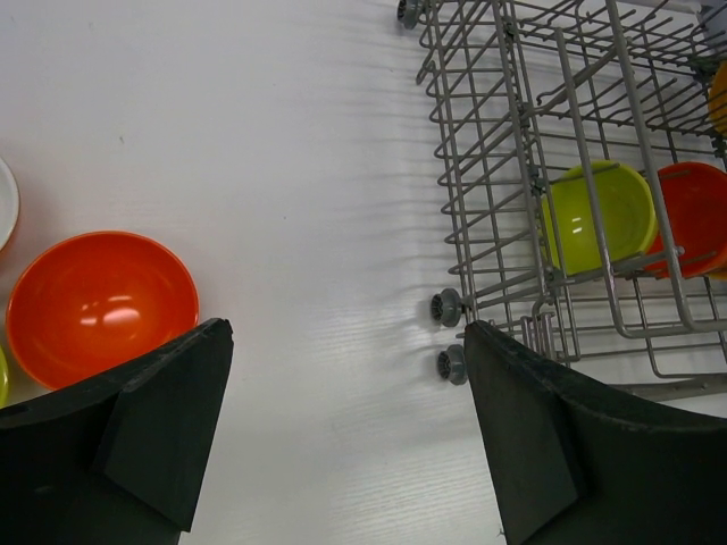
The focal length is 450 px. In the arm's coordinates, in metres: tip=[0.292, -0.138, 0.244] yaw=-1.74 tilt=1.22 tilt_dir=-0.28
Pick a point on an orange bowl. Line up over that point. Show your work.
Orange bowl: at (107, 295)
Spot straight below the gripper: (273, 384)
Gap right in the picture ≈ -0.129 m
Gap up in the picture ≈ 0.059 m
Picture right, in the arm's axes = (cos(yaw), sin(yaw)) = (cos(-1.74), sin(-1.74)) = (-0.168, -0.986)
Picture up, in the arm's axes = (-sin(yaw), cos(yaw)) = (0.986, -0.168)
Move = gap right × picture right + gap up × picture up = -0.129 × (-0.168, -0.986) + 0.059 × (0.986, -0.168) = (0.080, 0.117) m
Goal = tip + move = (0.292, -0.138) + (0.080, 0.117) = (0.372, -0.021) m
Length of the move = √(0.080² + 0.117²) = 0.142 m
Lined up to begin with (within 0.02 m)? 0.142 ≥ 0.02, so no
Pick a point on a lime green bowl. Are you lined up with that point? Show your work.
Lime green bowl: at (625, 195)
Spot straight below the gripper: (273, 384)
Gap right in the picture ≈ 0.287 m
Gap up in the picture ≈ 0.161 m
Picture right, in the arm's axes = (cos(yaw), sin(yaw)) = (cos(-1.74), sin(-1.74)) = (-0.168, -0.986)
Picture up, in the arm's axes = (-sin(yaw), cos(yaw)) = (0.986, -0.168)
Move = gap right × picture right + gap up × picture up = 0.287 × (-0.168, -0.986) + 0.161 × (0.986, -0.168) = (0.111, -0.310) m
Goal = tip + move = (0.292, -0.138) + (0.111, -0.310) = (0.403, -0.448) m
Length of the move = √(0.111² + (-0.310)²) = 0.329 m
Lined up (within 0.02 m)? 0.329 ≥ 0.02, so no
